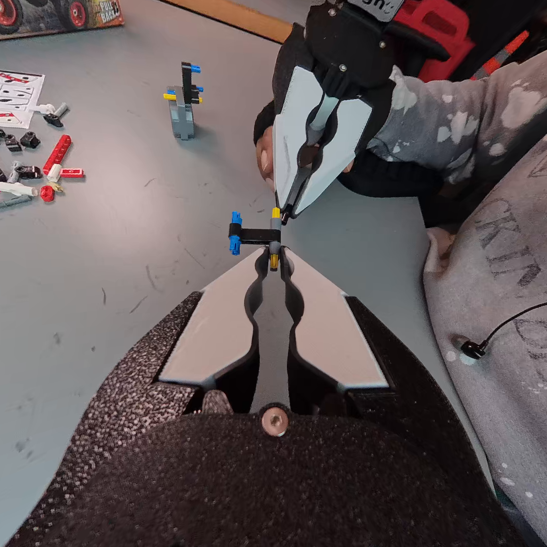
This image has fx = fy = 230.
<question>what is distance of the blue pin at <235, 246> to the camera
Tell me briefly.</question>
<answer>Around 5.3 in.</answer>
<question>What's the spatial distance between the small black pin at <285, 218> and the blue pin at <235, 246>? Answer in a sentence.</question>
<answer>I'd say 1.8 in.</answer>
<question>camera to the small black lego assembly at <256, 234> distance pls
Tell me briefly.</question>
<answer>5.6 in from the camera.</answer>
<question>whats closer to the camera the spot at <23, 46> or the small black pin at <285, 218>
Answer in a sentence.</question>
<answer>That's the small black pin at <285, 218>.</answer>
